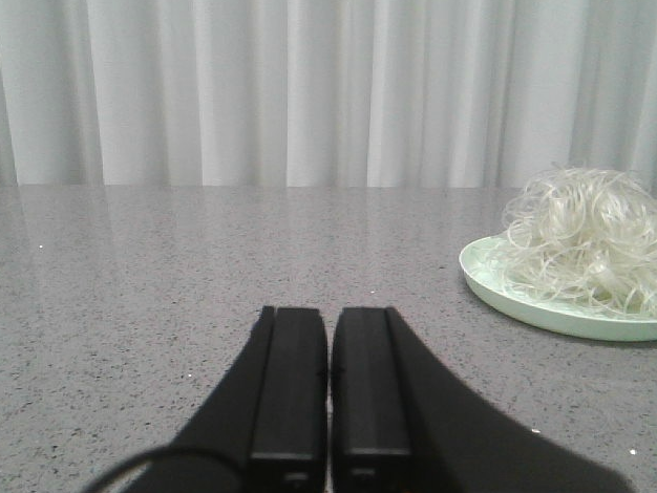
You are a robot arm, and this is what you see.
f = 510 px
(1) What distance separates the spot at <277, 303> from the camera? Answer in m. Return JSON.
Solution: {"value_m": 0.401}
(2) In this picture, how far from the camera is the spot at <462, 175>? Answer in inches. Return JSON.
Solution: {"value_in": 31.0}
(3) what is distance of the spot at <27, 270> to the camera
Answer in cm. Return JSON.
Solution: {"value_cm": 47.5}
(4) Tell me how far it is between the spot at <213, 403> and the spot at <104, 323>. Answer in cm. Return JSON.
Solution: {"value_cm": 32.8}
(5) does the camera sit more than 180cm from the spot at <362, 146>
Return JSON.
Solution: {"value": false}
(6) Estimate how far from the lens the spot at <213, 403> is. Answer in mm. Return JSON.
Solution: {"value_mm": 80}
